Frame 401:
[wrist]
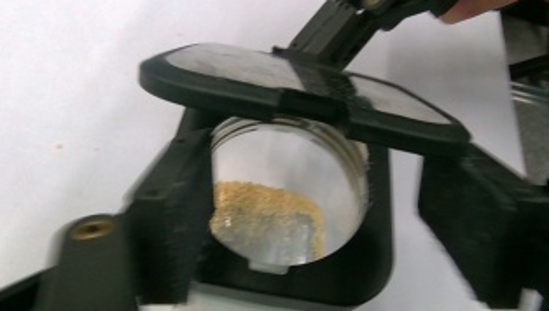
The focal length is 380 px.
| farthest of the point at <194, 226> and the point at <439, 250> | the point at <439, 250> |
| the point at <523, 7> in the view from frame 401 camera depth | 50 inches |
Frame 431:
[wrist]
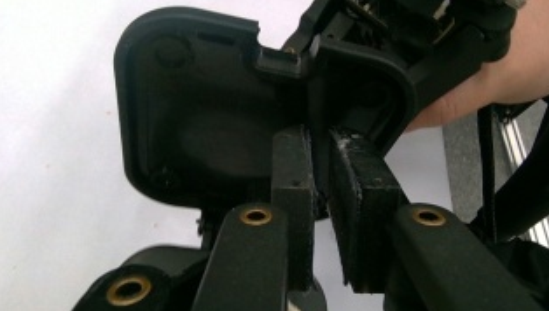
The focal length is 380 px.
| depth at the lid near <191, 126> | 4 inches |
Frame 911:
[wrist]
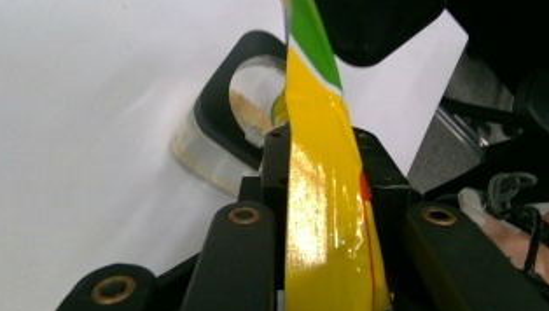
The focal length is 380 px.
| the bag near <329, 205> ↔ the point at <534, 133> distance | 15 inches |
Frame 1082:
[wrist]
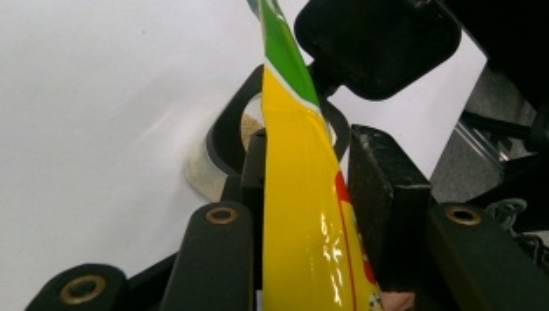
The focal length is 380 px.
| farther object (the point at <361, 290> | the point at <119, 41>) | the point at <119, 41> |
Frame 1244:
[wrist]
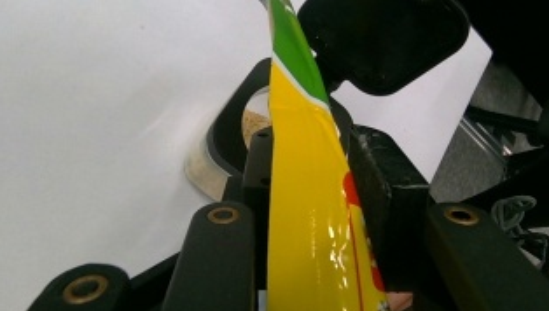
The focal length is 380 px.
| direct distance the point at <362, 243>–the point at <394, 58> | 6 inches |
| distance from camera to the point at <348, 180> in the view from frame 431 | 3 inches |
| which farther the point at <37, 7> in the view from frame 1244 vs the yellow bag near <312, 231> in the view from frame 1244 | the point at <37, 7> in the view from frame 1244 |
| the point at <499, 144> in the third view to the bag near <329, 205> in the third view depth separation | 55 inches |
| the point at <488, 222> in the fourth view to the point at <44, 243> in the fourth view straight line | 9 inches |
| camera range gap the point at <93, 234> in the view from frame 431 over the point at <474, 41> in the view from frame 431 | 3 inches |
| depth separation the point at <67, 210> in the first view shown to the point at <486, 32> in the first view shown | 5 inches |
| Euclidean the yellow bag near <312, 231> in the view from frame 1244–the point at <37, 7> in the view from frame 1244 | 10 inches |
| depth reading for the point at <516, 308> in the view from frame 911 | 2 inches |
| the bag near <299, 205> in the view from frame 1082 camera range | 3 inches |
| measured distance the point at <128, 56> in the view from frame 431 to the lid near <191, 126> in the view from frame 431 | 1 inch |
